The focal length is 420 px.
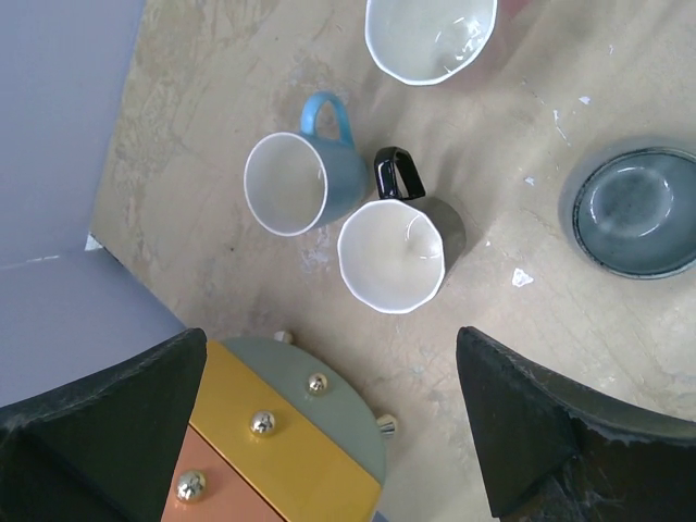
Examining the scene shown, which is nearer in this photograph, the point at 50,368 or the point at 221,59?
the point at 221,59

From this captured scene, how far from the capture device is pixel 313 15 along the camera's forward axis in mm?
406

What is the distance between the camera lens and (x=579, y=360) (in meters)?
0.37

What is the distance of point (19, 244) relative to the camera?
1.892ft

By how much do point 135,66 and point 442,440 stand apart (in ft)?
1.89

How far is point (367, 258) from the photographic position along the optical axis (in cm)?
33.0

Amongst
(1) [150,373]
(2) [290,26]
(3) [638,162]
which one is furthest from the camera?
(2) [290,26]

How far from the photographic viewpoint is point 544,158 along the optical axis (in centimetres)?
34.7

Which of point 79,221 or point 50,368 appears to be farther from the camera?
point 79,221

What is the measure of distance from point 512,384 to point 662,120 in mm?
313

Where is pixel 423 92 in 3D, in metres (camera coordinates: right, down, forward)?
(0.063, -0.154, 0.377)

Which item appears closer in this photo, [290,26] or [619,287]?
[619,287]

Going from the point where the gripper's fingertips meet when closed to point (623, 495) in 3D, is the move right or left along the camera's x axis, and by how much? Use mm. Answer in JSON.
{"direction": "right", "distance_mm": 46}

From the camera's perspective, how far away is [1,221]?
53.6 centimetres

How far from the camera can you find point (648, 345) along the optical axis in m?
0.34

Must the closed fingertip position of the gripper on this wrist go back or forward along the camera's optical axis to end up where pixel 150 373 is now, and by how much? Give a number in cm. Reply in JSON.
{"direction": "back", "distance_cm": 4.2}

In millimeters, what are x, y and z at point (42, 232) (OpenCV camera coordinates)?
(-442, -46, 595)

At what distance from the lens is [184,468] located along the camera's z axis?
318 mm

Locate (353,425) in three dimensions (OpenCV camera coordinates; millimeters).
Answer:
(1, 156, 409)

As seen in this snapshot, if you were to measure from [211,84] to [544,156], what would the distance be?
0.36 metres

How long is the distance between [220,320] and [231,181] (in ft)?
0.61

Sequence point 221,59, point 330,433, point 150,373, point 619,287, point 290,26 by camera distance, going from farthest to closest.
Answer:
point 221,59, point 290,26, point 330,433, point 619,287, point 150,373

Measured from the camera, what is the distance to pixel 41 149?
1.698 ft

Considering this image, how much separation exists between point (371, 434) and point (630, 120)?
34.7 centimetres

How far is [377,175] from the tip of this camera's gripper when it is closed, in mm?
183

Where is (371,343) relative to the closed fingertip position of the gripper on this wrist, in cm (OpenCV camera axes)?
(2.8, 6.1, 31.5)

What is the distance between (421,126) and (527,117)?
0.09m
